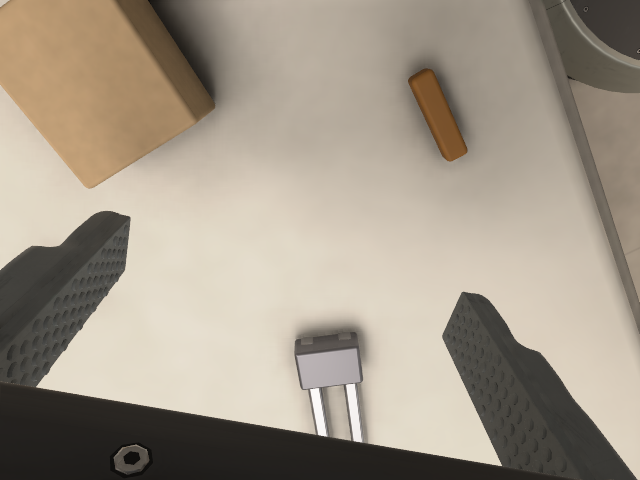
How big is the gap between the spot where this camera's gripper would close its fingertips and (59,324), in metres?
0.072

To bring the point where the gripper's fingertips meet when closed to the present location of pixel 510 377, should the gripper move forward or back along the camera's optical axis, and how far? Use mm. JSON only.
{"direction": "back", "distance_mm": 35}

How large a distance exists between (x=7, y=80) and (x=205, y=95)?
0.067 m

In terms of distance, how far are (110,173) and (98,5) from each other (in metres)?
0.054

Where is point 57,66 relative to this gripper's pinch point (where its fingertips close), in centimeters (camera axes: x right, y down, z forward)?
(-7.9, -7.1, -0.4)

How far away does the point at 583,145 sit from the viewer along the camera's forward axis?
257 millimetres

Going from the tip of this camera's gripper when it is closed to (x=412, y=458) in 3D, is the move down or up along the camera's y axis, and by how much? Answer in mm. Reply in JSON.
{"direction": "down", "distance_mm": 18}

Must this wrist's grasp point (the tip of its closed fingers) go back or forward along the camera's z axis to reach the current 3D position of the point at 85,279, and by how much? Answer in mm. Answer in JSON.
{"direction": "back", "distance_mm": 41}

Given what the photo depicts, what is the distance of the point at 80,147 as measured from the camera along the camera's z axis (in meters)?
0.159

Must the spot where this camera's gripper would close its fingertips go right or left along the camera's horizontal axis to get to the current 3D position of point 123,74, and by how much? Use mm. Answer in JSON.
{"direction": "left", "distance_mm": 58}

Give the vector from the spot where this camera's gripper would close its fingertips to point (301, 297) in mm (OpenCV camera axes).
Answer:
(-2, 16, 82)

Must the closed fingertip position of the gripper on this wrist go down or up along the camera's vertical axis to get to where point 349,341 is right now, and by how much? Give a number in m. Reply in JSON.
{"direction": "down", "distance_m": 0.039}

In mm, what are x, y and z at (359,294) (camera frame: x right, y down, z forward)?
(20, 28, 234)

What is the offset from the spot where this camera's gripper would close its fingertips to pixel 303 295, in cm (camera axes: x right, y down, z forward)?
(-0.1, 1.5, 8.1)

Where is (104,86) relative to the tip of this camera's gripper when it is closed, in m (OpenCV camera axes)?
(-0.065, -0.065, -0.001)

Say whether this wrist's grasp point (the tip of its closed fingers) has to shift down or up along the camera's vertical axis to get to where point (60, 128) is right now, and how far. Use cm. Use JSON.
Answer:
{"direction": "up", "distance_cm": 5.2}

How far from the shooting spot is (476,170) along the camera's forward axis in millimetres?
209

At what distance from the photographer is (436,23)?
0.602ft

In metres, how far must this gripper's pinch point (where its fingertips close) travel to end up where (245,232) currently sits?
0.074

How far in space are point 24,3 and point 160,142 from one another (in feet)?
0.185
